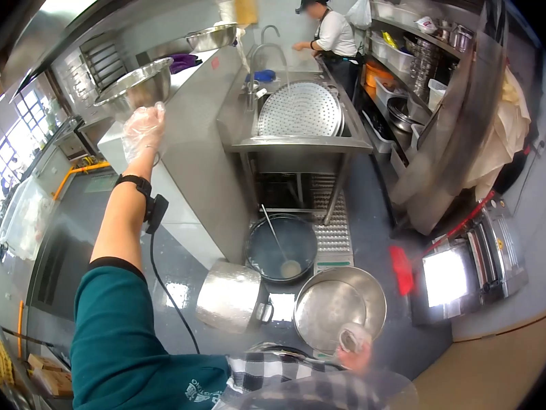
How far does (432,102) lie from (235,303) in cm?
136.6

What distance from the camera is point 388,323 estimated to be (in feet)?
4.35

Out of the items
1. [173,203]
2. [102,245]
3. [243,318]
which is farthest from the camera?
[173,203]

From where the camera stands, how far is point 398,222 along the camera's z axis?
50.81 inches

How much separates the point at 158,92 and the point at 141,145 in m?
0.18

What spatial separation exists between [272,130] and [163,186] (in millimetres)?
669

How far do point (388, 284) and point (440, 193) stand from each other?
905mm

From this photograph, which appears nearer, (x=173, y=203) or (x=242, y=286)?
(x=242, y=286)

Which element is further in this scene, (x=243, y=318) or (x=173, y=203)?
(x=173, y=203)

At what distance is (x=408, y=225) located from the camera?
1108 millimetres

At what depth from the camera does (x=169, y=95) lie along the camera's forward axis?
45.9cm

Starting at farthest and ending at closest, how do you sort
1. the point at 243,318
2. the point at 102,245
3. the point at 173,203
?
the point at 173,203, the point at 243,318, the point at 102,245

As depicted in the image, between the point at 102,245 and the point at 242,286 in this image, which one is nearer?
the point at 102,245

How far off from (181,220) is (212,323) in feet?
1.69

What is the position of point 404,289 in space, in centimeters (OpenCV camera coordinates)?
(95.4, 60.0, 121.0)

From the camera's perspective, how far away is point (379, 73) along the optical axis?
5.708 ft

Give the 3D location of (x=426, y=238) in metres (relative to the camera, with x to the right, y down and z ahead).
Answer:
(1.006, 0.210, 1.089)

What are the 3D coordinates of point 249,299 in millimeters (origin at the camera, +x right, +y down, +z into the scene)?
(-97, 406, 838)

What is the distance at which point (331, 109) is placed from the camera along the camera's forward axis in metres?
1.00

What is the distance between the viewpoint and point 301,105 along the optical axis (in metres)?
1.10

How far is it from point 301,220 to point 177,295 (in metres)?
1.03

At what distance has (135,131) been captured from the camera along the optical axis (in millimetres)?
344

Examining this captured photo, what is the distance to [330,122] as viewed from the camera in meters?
1.01
